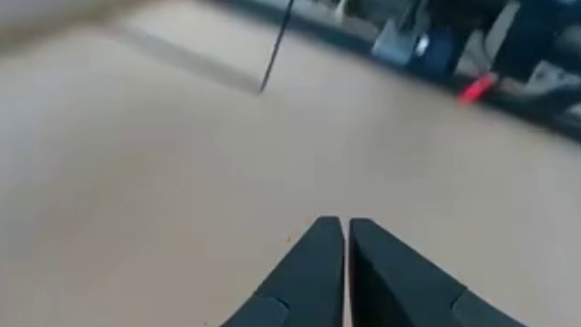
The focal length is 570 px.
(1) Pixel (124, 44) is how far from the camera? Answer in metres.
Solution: Approx. 0.443 metres
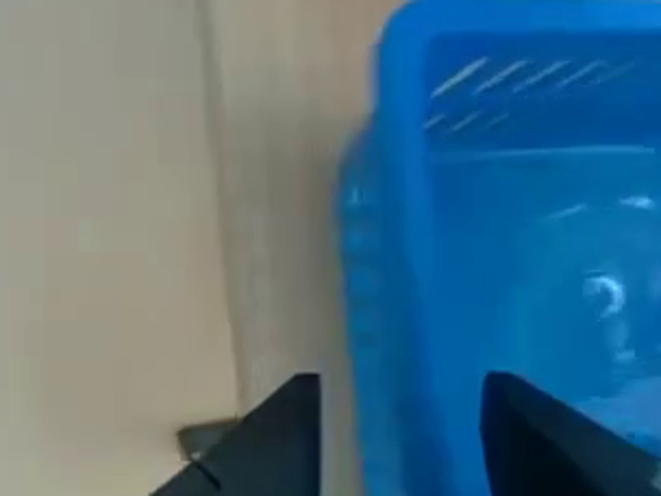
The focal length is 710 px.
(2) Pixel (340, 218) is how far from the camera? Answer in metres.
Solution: Approx. 0.284 metres
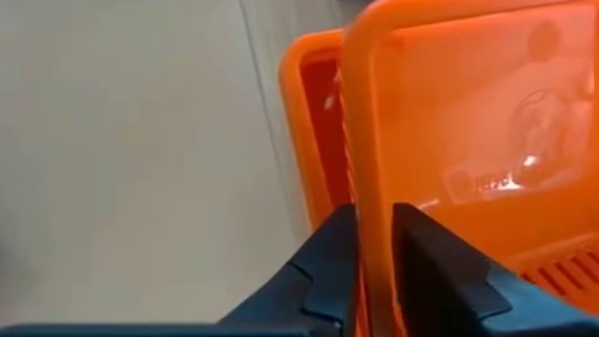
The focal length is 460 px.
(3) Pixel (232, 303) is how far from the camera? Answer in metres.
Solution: Approx. 0.306 metres
